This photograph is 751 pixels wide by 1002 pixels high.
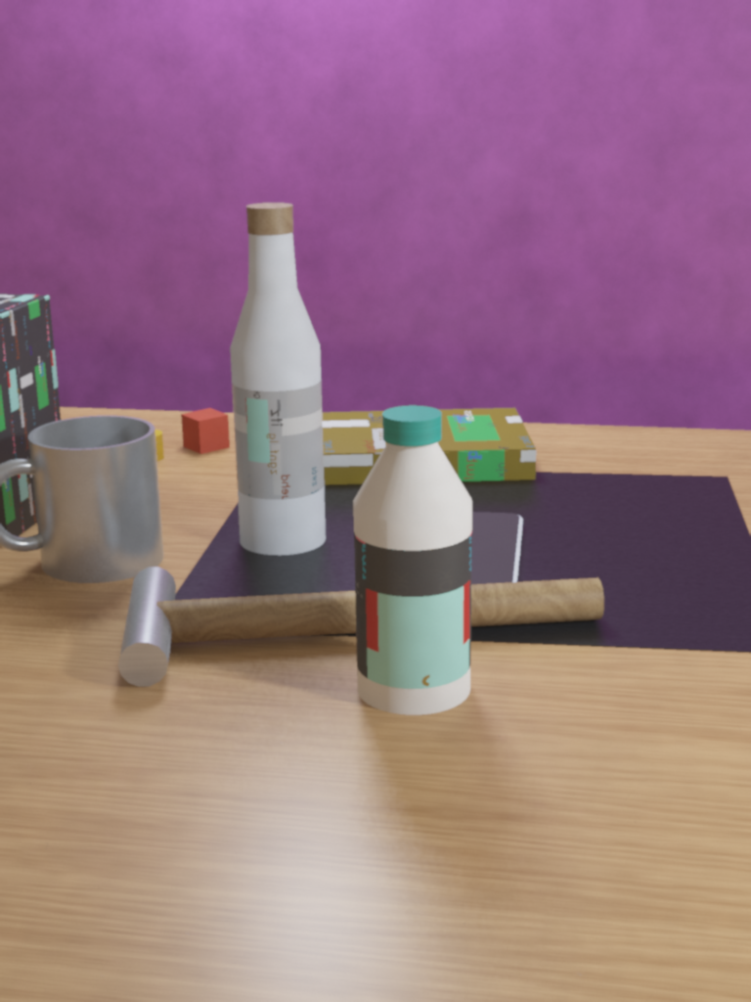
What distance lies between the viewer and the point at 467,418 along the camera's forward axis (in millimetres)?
1144

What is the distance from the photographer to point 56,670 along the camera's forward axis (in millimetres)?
756

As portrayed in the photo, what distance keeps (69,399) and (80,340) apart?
0.231ft

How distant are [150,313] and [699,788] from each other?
3.171 ft

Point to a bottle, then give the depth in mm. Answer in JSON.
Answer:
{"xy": [277, 397], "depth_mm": 882}

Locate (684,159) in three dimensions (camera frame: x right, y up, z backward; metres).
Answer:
(0.299, 0.330, -1.297)

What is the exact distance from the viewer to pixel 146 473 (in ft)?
2.878

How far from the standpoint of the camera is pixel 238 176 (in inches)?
54.32

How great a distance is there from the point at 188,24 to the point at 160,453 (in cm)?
48.2

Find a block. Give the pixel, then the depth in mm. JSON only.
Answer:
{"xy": [205, 431], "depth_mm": 1143}

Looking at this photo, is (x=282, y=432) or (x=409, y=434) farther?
(x=282, y=432)

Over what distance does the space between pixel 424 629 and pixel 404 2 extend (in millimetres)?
819

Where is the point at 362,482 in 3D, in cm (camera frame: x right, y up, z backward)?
(-1.0, 1.4, -106.1)

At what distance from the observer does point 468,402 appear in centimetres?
141.4

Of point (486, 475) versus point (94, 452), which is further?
point (486, 475)

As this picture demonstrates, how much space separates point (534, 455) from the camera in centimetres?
105.9

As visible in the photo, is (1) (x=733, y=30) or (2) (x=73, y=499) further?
(1) (x=733, y=30)

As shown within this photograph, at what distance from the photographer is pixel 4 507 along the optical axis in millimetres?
938

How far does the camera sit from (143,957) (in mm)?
519
